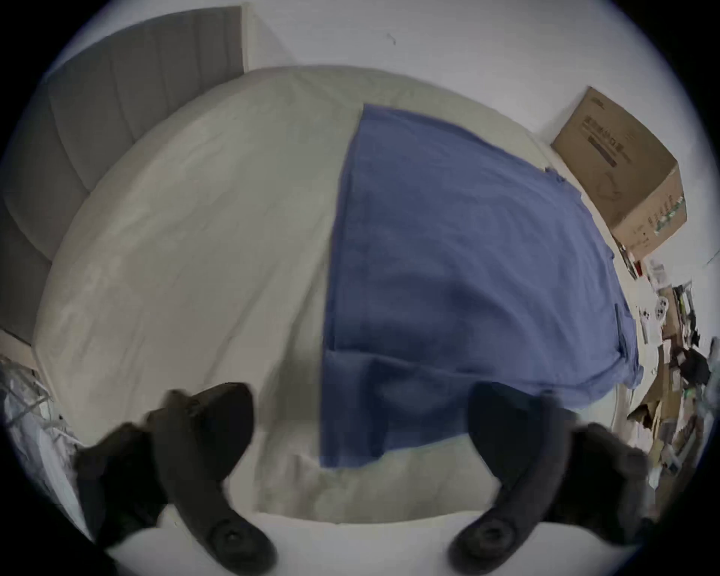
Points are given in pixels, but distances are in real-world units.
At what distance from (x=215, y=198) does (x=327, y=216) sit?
11.1 centimetres

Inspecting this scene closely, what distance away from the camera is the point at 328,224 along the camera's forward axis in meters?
0.160

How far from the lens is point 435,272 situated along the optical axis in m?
0.152

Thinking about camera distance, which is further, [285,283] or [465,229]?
[465,229]

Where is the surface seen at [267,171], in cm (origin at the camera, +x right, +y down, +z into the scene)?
(-9.1, -11.6, 17.8)

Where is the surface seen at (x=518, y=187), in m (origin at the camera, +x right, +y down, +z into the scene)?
(0.237, -0.152, 0.238)

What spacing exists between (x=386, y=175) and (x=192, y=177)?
212 millimetres

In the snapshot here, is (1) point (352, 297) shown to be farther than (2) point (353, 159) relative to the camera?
No

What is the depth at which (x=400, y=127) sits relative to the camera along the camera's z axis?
0.253 metres

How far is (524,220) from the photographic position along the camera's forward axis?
205 mm

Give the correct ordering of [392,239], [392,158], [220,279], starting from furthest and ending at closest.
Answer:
[392,158]
[392,239]
[220,279]

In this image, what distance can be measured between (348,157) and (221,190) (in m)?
0.135

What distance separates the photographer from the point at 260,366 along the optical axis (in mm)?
112

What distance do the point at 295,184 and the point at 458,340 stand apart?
18.5 centimetres

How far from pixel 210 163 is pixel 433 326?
0.917 ft

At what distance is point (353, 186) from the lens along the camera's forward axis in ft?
0.598

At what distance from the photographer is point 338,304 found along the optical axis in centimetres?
13.5

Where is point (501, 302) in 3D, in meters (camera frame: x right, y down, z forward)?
(0.113, 0.010, 0.147)

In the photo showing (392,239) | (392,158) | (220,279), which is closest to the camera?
(220,279)

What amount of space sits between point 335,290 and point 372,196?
97mm

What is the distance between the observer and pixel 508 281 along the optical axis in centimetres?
16.0

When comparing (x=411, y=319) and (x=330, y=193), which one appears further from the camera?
(x=330, y=193)

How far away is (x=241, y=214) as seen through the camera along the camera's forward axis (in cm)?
15.2
